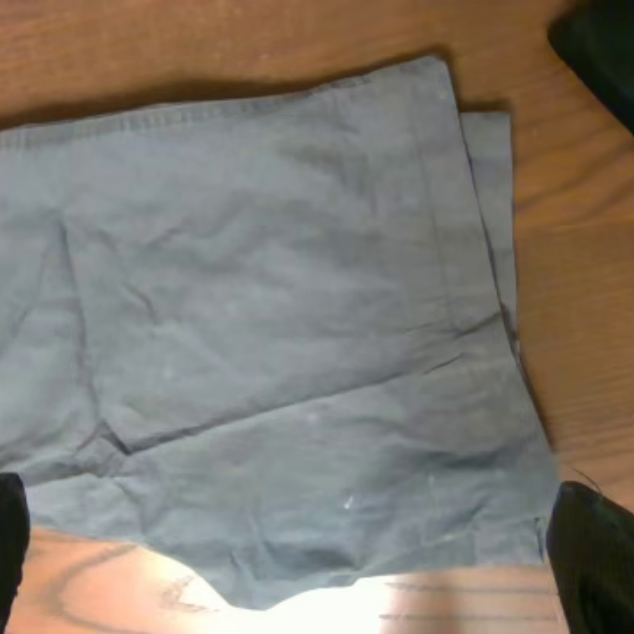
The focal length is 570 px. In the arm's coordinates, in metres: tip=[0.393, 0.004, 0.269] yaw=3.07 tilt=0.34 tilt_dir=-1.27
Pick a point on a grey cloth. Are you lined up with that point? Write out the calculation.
Grey cloth: pixel (150, 307)
Going straight down, the gripper lands at: (346, 319)
Offset right in the picture ≈ -0.134 m
Offset up in the picture ≈ 0.004 m
Picture right, in the arm's axes = (cos(yaw), sin(yaw)) = (cos(3.07), sin(3.07)) = (-0.997, 0.072)
Picture up, in the arm's axes = (-sin(yaw), cos(yaw)) = (-0.072, -0.997)
Move = offset right × picture right + offset up × picture up = -0.134 × (-0.997, 0.072) + 0.004 × (-0.072, -0.997) = (0.133, -0.014) m
Target = tip + move = (0.393, 0.004) + (0.133, -0.014) = (0.526, -0.010) m
Distance to move = √(0.133² + (-0.014)²) = 0.134 m
Lined up (within 0.02 m)? 0.134 ≥ 0.02, so no
